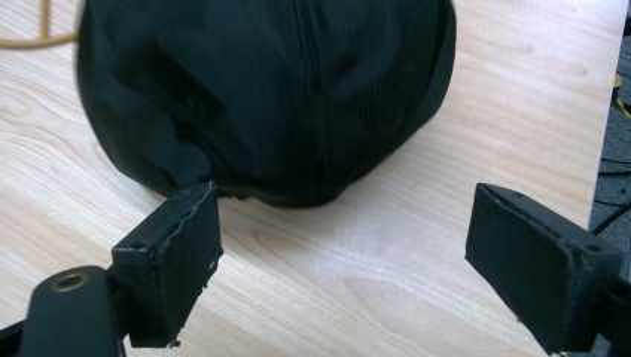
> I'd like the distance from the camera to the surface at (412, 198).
The depth is 0.202 meters.
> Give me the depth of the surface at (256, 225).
Roughly 0.193 meters from the viewpoint.
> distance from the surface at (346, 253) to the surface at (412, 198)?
Roughly 0.055 meters.
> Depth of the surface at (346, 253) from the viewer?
Around 0.188 meters.
